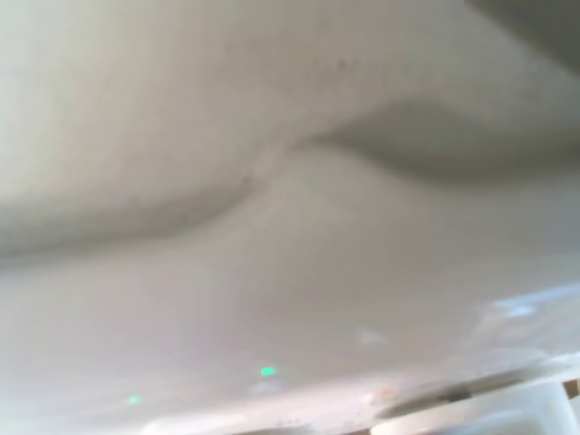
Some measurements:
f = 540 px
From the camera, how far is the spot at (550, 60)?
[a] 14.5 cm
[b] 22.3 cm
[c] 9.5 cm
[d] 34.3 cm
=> c
